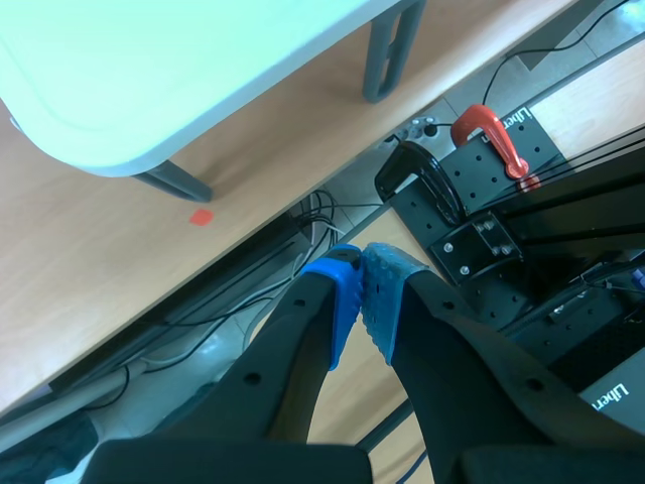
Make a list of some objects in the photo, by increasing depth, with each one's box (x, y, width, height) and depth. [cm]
white folding table: [0, 0, 425, 201]; 24.5 cm
red clamp: [450, 105, 79, 74]; 45.0 cm
red square sticker: [189, 209, 25, 17]; 47.4 cm

